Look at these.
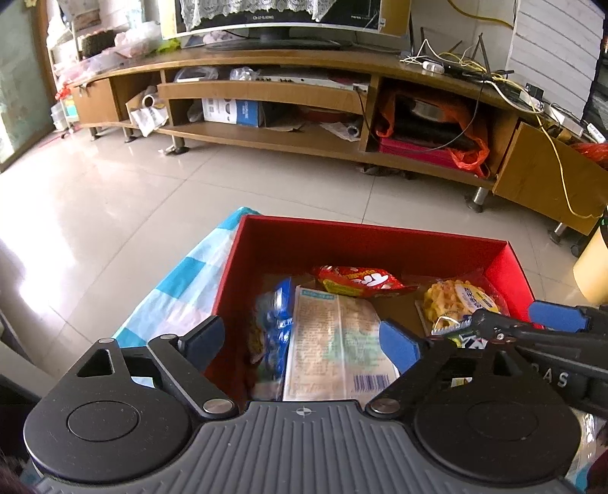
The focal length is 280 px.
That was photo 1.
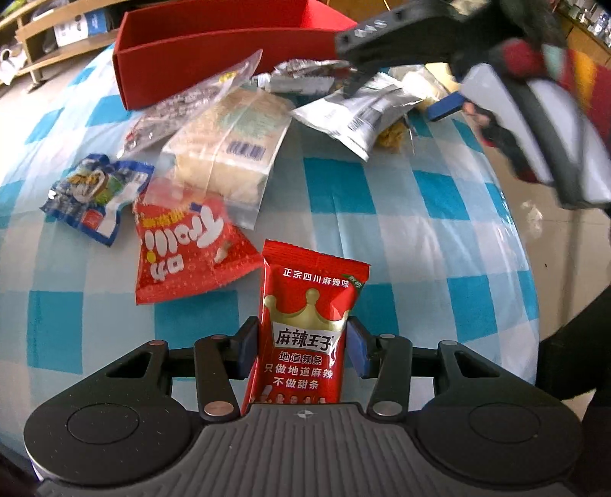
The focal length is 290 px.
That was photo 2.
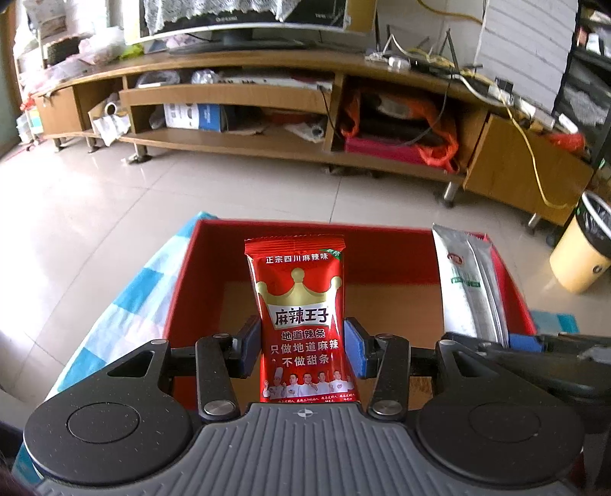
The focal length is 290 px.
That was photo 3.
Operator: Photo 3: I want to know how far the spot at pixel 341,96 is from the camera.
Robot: 647 millimetres
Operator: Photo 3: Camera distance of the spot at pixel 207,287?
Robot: 233 millimetres
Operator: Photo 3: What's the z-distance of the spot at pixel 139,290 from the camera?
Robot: 256 millimetres
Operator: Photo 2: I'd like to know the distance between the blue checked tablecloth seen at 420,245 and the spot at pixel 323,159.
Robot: 105 millimetres
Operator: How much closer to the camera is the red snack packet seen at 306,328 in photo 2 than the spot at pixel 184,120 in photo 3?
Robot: 694 millimetres
